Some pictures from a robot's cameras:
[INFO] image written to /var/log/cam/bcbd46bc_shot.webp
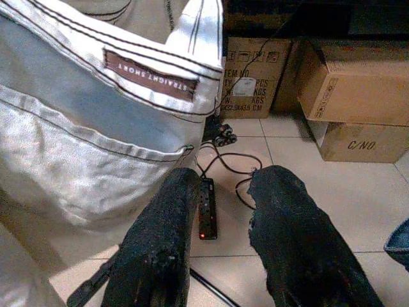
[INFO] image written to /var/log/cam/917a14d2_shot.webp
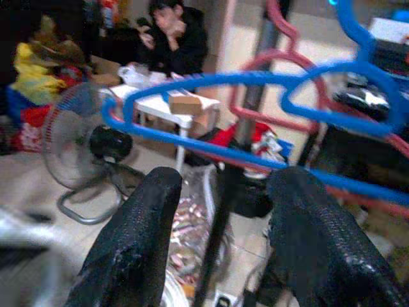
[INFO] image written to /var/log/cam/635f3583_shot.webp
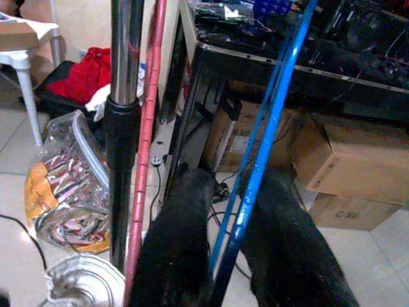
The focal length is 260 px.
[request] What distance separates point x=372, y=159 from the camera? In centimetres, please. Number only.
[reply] 88.9
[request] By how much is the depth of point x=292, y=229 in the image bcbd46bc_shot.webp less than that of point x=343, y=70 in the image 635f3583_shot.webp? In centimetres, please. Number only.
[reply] 59.2
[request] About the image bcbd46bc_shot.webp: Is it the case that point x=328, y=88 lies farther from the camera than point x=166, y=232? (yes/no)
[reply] yes
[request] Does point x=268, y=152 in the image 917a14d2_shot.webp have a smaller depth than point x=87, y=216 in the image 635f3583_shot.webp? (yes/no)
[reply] no
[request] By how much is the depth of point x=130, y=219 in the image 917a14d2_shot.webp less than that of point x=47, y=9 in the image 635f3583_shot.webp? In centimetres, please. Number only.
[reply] 107.5
